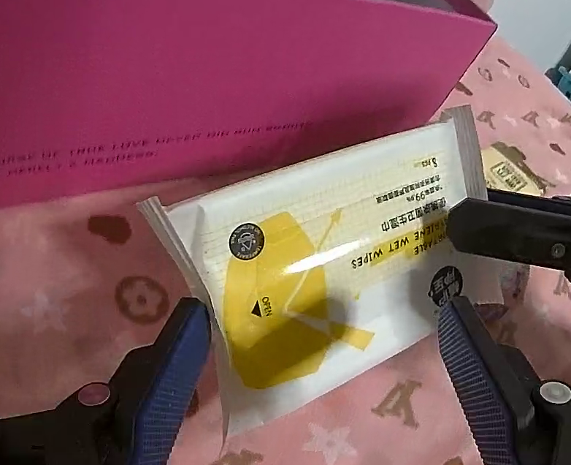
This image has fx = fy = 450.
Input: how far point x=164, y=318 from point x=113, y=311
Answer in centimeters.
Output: Straight line: 2.1 centimeters.
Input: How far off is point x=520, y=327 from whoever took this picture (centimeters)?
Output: Looks like 22.3 centimeters.
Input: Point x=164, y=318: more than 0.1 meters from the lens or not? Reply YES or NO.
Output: YES
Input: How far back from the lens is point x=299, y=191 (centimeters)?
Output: Roughly 13.2 centimeters from the viewpoint.
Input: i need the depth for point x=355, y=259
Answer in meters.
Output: Estimated at 0.140 meters.
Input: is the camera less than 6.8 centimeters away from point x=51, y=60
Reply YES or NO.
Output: NO
